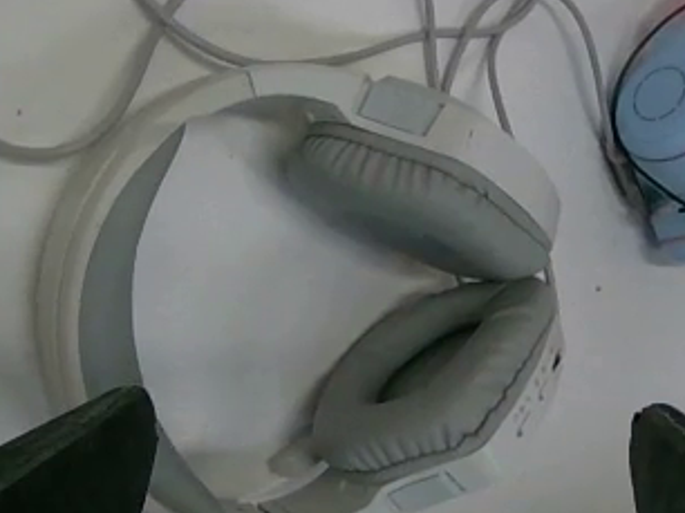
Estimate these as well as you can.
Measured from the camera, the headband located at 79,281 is 27.8cm away.
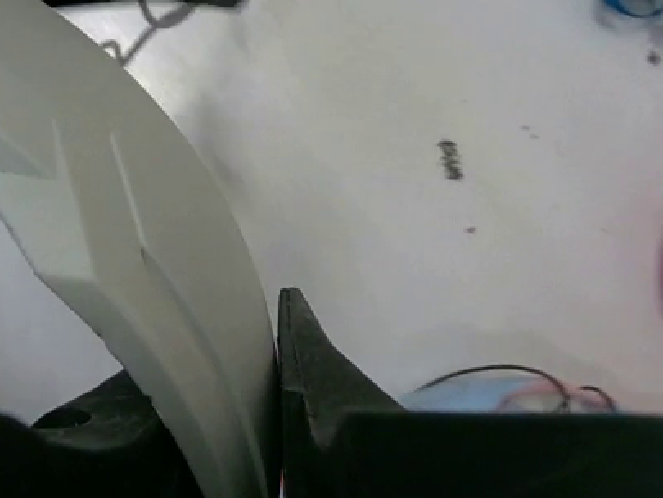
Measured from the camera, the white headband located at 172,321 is 8.7cm away.
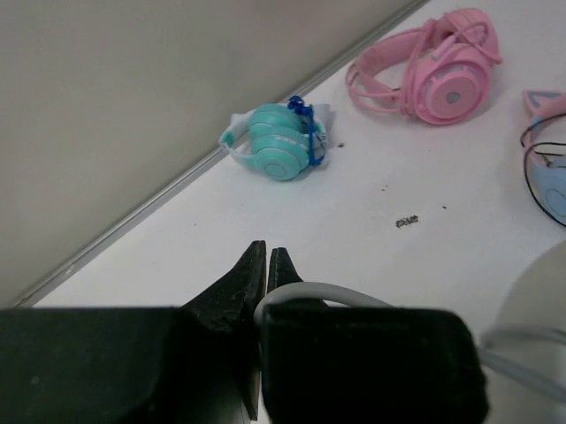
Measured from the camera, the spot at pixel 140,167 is 60.4cm away.
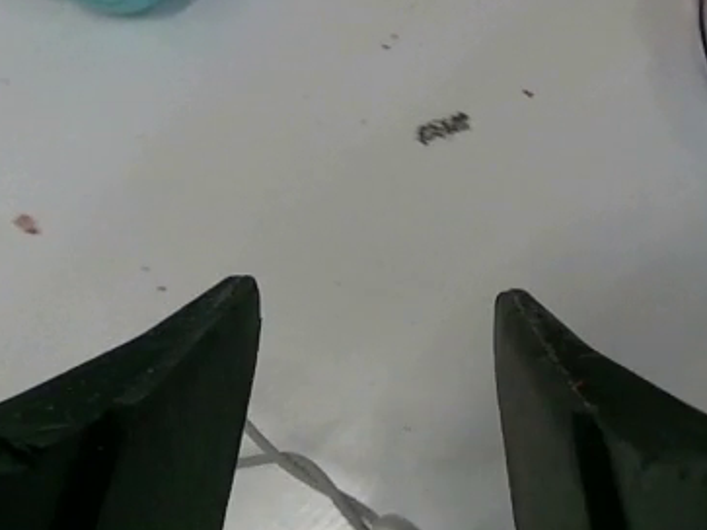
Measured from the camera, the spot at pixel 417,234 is 38.2cm away.
